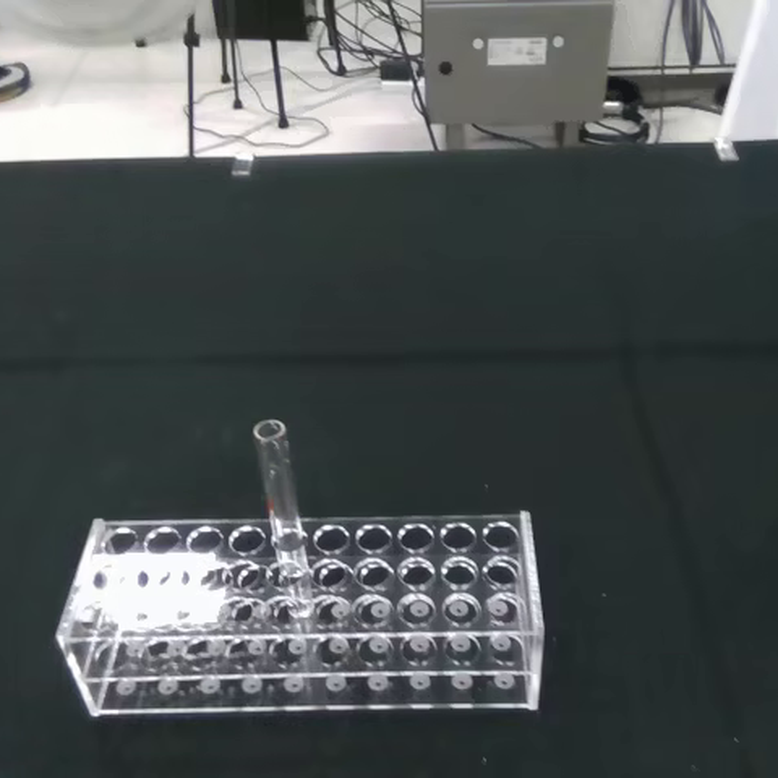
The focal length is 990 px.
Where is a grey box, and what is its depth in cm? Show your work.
Location: (519, 60)
Edges: (427, 62), (607, 62)
Span in the image = 607 - 427 = 180 px
Actual span ≈ 40.2 cm
Depth = focal length * actual span / span in the image = 990 * 40.2 / 180 = 221.1 cm
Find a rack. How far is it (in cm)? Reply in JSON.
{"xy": [312, 615], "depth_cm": 55.3}
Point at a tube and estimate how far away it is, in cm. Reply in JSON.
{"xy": [277, 496], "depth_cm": 52.6}
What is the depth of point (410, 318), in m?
0.830
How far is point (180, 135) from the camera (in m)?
2.745
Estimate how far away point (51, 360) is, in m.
0.797
